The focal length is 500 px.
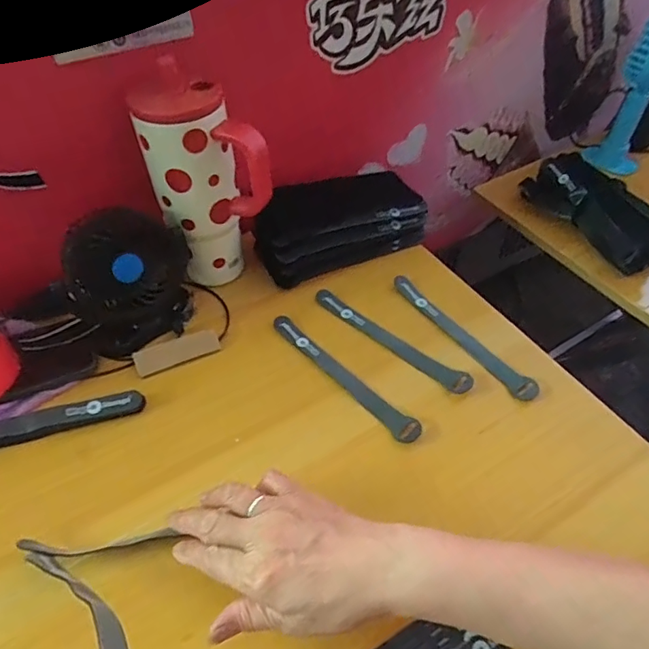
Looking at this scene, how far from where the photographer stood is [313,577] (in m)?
0.30

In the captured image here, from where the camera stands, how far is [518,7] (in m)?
0.63

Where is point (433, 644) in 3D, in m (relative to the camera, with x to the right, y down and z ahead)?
(0.077, 0.224, 0.349)

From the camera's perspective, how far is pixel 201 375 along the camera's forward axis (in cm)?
50.0

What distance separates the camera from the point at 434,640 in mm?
350

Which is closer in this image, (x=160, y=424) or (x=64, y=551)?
(x=64, y=551)

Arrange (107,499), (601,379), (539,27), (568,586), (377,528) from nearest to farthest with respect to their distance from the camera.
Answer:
(568,586) < (377,528) < (107,499) < (539,27) < (601,379)

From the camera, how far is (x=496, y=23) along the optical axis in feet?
2.04

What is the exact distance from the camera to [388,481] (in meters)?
0.45

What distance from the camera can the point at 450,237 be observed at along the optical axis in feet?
3.44

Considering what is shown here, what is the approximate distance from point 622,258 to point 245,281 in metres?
0.48

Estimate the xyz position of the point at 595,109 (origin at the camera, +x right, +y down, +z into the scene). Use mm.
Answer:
(450, -356, 825)

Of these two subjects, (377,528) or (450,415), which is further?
(450,415)

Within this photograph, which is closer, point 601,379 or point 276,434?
point 276,434

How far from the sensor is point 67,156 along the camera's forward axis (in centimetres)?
48.1

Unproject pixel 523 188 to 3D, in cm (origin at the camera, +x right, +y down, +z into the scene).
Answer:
(29.1, -19.9, 72.7)

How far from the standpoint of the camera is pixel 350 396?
0.48 metres

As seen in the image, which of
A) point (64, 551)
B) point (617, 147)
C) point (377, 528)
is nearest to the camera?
point (377, 528)

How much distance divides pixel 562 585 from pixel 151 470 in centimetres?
33.0

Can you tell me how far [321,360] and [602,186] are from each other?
451mm

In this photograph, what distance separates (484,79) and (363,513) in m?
0.58

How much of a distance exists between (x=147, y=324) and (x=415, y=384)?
0.29m

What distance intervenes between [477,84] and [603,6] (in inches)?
8.26
